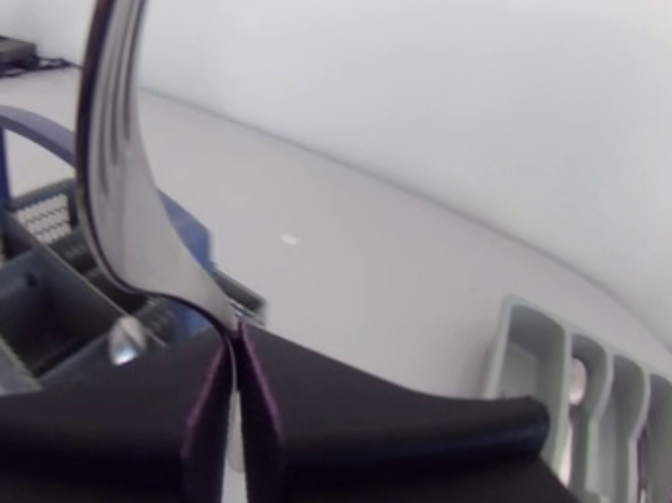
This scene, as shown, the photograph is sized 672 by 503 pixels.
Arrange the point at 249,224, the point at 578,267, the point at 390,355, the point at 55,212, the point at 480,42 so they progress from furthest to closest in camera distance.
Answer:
the point at 578,267
the point at 480,42
the point at 249,224
the point at 390,355
the point at 55,212

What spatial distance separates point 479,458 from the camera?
0.046 metres

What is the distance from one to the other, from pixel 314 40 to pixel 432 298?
465mm

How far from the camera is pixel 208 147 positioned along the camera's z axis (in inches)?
27.63

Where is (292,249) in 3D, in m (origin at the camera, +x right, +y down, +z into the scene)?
(-0.052, -0.002, 0.541)

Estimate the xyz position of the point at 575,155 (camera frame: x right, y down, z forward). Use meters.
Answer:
(0.389, -0.140, 0.628)

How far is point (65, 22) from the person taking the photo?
33.64 inches

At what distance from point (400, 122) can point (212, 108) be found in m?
0.379

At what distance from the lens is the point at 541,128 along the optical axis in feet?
2.067

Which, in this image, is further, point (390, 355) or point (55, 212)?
point (390, 355)

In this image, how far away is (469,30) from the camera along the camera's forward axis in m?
0.601

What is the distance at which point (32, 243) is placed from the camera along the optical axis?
27.0cm

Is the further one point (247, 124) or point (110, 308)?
point (247, 124)

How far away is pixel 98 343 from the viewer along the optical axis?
0.746ft

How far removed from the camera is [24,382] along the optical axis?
199mm

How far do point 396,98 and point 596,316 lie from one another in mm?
472

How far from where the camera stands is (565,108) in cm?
60.1

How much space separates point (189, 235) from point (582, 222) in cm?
69.3

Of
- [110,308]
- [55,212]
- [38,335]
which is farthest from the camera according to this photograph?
[55,212]

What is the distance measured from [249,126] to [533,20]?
0.549 m

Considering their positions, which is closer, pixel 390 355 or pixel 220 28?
pixel 390 355

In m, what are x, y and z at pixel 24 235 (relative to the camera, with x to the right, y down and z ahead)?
(-0.231, -0.008, 0.274)

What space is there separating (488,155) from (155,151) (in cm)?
53.6
